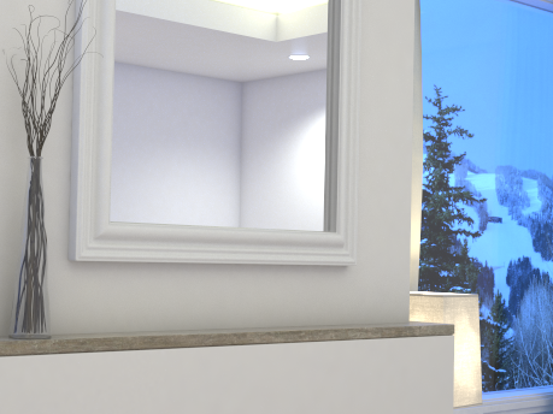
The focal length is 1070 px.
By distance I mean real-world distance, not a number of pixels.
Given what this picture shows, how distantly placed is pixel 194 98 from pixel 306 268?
53 cm

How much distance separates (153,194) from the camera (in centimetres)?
227

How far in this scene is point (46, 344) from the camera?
197 centimetres

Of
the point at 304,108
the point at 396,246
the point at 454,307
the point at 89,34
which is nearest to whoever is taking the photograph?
the point at 89,34

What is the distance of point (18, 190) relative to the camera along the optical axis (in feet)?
6.72

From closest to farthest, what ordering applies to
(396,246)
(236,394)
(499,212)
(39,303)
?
(39,303) < (236,394) < (396,246) < (499,212)

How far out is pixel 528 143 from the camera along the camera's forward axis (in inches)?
162

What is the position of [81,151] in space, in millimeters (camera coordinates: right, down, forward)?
(-392, -113, 2117)

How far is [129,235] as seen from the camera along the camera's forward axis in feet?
7.19

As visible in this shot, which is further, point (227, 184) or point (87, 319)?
point (227, 184)

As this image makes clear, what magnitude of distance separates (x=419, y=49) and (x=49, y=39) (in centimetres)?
159

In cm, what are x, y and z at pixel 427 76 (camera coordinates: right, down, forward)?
(51, -45, 370)

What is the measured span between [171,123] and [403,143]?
79 centimetres

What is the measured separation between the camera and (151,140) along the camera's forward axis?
2267 mm

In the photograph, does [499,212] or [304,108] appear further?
[499,212]

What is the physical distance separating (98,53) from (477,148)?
2.05 meters

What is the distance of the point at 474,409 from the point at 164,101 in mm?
1938

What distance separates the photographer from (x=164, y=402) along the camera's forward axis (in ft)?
7.11

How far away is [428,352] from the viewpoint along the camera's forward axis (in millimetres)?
2769

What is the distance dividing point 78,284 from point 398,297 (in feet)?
3.31

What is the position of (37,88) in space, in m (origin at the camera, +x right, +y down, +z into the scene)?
(-0.47, -0.24, 2.08)

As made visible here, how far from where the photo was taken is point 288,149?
2.56 meters

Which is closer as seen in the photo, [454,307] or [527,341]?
[454,307]
